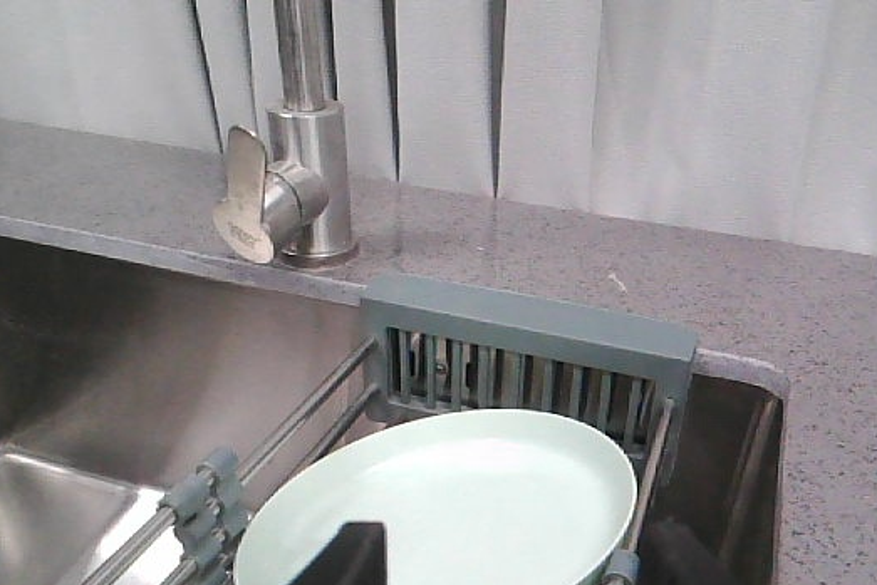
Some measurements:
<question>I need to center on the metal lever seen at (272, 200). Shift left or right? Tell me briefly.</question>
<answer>Left, that's it.</answer>
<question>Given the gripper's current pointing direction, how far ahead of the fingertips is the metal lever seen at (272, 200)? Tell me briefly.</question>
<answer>359 mm.</answer>
